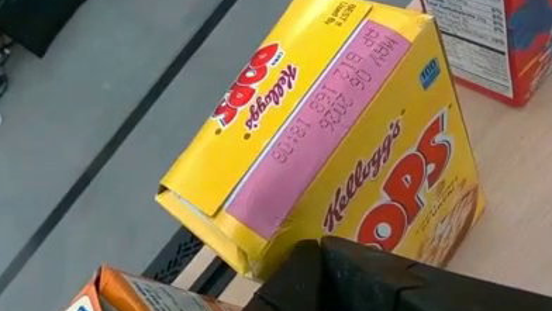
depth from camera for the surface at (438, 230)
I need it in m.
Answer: 0.16 m
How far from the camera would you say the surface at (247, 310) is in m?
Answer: 0.07 m
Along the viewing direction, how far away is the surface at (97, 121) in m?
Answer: 1.83 m
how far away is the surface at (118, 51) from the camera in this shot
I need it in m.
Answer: 1.97 m
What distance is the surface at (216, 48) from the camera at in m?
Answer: 1.69 m
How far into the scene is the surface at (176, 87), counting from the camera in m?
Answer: 1.70 m
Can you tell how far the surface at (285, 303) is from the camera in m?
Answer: 0.07 m
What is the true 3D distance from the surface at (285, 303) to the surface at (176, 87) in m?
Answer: 1.69 m
